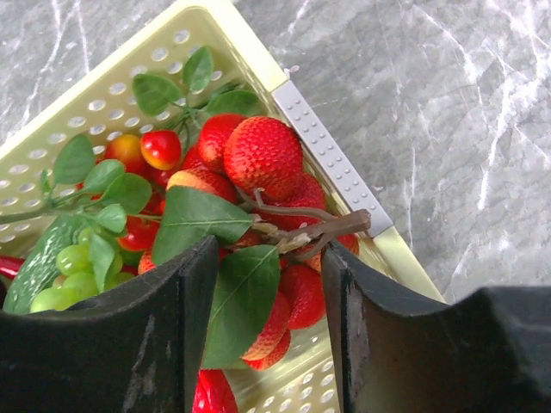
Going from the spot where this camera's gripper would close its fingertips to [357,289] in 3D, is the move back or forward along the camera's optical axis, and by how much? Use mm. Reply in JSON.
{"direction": "back", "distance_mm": 59}

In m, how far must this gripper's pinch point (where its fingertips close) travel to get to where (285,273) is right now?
0.052

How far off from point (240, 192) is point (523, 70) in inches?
7.68

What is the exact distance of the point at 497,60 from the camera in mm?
213

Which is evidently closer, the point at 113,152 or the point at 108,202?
the point at 108,202

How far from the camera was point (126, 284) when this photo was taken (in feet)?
0.299

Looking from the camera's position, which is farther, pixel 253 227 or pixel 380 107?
pixel 380 107

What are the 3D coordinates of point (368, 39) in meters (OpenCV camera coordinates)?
(0.058, -0.111, 0.226)

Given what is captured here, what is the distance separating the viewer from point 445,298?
21.6 centimetres

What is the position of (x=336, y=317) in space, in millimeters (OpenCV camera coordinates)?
(19, 40, 121)

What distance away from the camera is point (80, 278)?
0.189 meters

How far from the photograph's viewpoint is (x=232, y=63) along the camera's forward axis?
0.205m

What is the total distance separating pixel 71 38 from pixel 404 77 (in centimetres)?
25.5

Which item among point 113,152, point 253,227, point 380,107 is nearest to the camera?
point 253,227

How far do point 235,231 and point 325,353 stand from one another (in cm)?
12.9

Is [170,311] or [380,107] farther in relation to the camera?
[380,107]

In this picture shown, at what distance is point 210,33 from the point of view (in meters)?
0.179

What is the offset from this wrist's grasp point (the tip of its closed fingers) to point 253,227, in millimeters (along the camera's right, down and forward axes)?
(-9, -7, -7)

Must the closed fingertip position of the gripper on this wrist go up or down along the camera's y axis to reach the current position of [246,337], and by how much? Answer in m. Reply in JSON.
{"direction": "down", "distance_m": 0.038}

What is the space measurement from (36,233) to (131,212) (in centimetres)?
13.1

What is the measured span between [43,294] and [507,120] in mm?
287

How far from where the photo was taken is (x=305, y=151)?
6.61 inches

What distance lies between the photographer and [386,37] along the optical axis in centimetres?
22.4

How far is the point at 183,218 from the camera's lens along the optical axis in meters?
0.150

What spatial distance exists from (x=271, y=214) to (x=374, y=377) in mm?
88

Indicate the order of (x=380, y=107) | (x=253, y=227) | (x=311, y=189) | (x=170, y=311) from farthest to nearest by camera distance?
(x=380, y=107), (x=311, y=189), (x=253, y=227), (x=170, y=311)

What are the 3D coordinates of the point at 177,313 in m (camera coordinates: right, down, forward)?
(-0.030, 0.032, 0.098)
